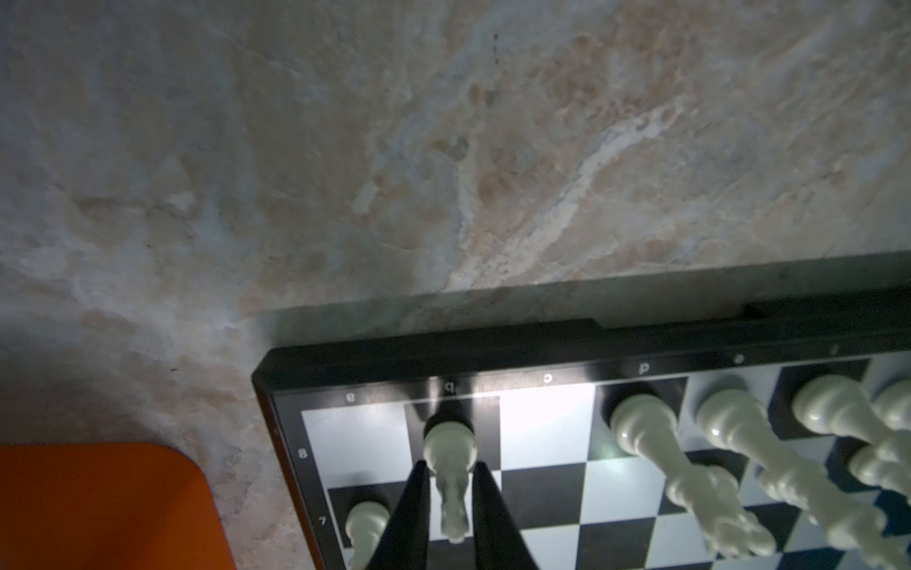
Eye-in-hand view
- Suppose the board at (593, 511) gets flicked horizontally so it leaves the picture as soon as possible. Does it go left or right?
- right
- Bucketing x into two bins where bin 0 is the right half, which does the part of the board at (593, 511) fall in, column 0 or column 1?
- column 0
